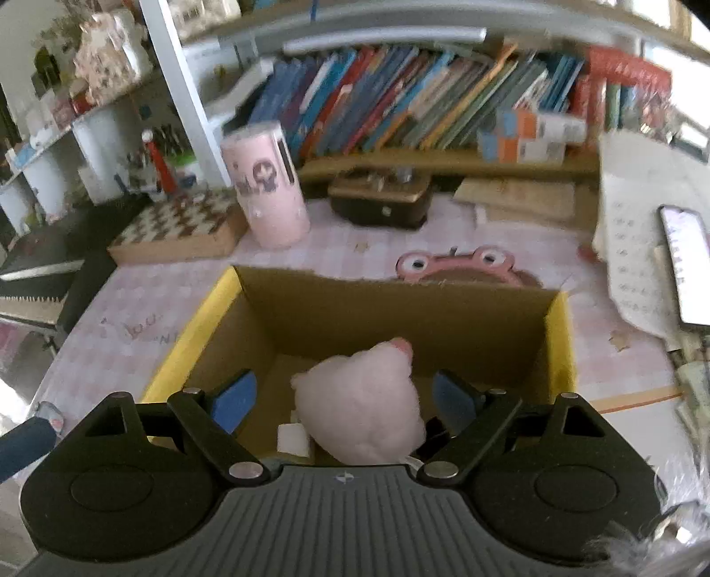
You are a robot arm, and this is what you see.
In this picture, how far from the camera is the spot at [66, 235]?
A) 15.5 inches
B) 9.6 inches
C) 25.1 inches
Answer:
C
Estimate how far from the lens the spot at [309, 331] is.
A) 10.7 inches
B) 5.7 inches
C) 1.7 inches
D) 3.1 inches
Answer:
A
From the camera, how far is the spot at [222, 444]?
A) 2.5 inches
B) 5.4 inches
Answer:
A
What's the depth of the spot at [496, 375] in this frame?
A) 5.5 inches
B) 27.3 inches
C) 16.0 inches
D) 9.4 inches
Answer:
D
